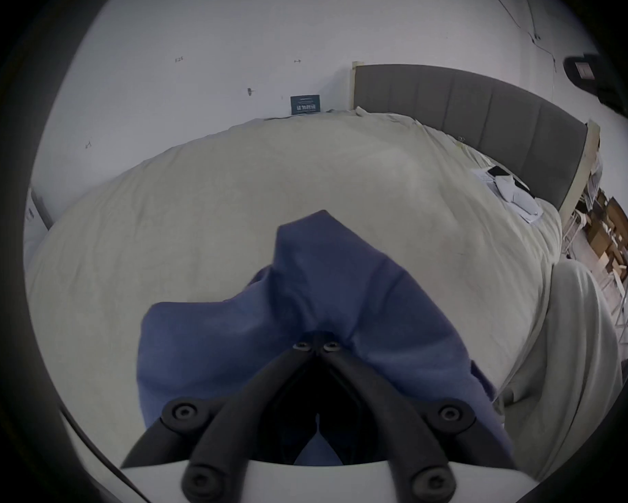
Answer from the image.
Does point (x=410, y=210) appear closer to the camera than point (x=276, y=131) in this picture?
yes
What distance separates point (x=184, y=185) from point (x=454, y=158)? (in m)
0.654
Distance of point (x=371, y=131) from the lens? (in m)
0.507
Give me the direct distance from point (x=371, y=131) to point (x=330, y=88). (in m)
0.715
